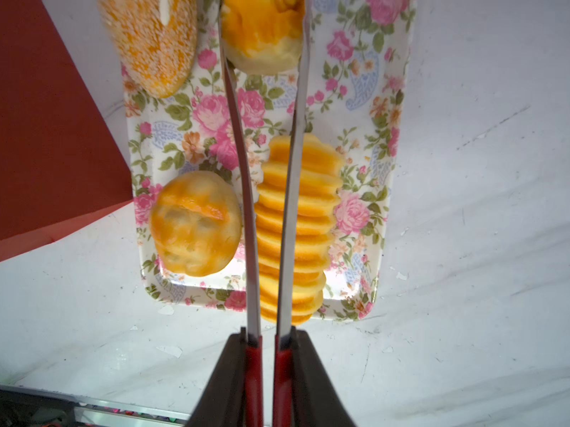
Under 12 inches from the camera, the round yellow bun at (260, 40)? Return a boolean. true
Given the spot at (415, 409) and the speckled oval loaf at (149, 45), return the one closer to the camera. the speckled oval loaf at (149, 45)
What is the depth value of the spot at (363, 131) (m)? about 0.198 metres
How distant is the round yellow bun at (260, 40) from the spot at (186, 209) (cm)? about 11.4 centimetres
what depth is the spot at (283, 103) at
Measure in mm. about 193 millimetres
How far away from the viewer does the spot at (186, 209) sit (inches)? about 6.8 inches
